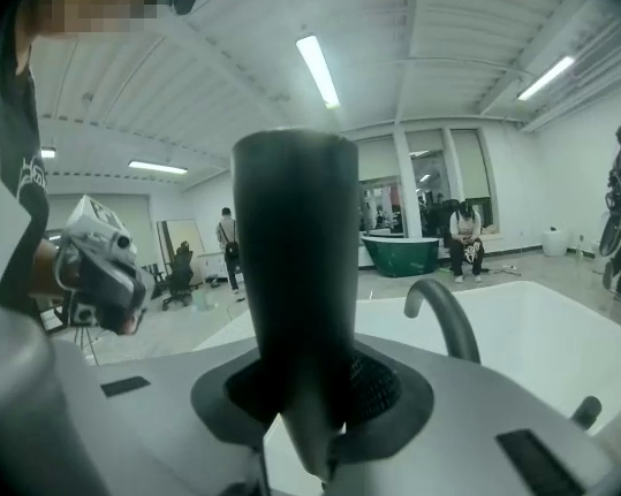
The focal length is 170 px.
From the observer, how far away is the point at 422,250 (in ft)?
7.218

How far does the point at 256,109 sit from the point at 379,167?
222.6cm

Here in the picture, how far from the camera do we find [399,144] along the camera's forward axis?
2528 mm

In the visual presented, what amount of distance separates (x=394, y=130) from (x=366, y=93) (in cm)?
92.8

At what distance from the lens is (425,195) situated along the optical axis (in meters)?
2.739

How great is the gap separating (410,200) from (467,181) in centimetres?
120.4

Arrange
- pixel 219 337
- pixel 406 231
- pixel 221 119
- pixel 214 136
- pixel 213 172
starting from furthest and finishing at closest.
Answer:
pixel 213 172
pixel 406 231
pixel 214 136
pixel 221 119
pixel 219 337

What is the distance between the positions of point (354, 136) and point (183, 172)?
3.212 metres

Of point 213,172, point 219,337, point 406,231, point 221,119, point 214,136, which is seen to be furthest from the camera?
point 213,172

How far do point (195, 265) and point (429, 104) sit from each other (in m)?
5.806

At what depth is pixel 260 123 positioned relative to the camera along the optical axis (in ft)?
7.751

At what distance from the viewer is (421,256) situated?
2.218 m

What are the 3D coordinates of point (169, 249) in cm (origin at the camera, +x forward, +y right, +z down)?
(360.2, -341.8, 3.6)

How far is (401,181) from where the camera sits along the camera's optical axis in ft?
8.863

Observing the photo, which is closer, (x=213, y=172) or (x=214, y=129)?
(x=214, y=129)

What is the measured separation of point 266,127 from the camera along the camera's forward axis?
2.484m

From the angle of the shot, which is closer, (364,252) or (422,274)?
(422,274)

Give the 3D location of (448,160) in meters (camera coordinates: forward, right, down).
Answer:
(2.349, 2.426, -1.551)

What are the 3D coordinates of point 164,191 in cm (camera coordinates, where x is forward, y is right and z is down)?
(353.8, -368.9, -139.8)

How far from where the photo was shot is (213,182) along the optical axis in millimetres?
3723

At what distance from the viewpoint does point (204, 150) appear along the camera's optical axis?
108.10 inches

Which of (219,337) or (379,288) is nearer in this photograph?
(219,337)

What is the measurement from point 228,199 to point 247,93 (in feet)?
8.333
